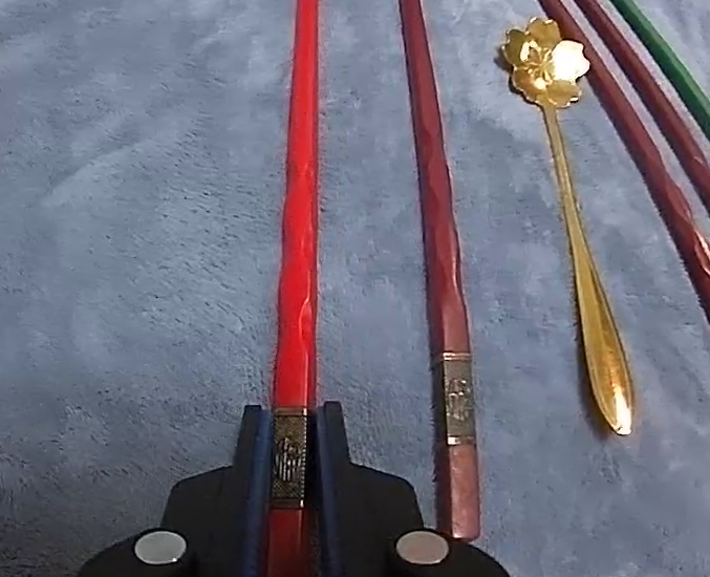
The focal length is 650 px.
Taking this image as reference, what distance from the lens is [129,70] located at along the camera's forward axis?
15.8cm

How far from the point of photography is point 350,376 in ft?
0.442

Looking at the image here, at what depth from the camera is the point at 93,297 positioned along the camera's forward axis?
0.433 feet

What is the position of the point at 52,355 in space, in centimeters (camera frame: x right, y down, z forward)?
(-6.3, 1.5, 12.5)

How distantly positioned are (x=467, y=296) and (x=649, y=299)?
51mm

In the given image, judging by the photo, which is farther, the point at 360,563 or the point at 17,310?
the point at 17,310

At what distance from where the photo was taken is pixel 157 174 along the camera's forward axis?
0.147 metres

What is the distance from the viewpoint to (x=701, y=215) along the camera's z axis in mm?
169

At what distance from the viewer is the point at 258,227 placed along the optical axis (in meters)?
0.145

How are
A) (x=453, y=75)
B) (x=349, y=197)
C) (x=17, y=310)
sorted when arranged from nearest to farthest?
(x=17, y=310), (x=349, y=197), (x=453, y=75)

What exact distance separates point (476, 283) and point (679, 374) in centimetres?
5.8

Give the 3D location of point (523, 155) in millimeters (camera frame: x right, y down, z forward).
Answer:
(46, -35, 166)

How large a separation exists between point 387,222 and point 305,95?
0.135 feet

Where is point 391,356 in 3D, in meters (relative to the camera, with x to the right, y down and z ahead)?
(0.008, 0.014, 0.138)

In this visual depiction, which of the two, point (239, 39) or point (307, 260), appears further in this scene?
point (239, 39)

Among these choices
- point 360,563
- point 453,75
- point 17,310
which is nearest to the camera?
point 360,563

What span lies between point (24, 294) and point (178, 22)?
9.0 cm

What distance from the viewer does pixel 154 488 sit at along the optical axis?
119 millimetres

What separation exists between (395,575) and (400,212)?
94 millimetres

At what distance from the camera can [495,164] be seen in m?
0.163

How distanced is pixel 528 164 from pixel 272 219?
0.070 metres

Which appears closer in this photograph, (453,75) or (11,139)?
(11,139)

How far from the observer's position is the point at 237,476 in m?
0.095
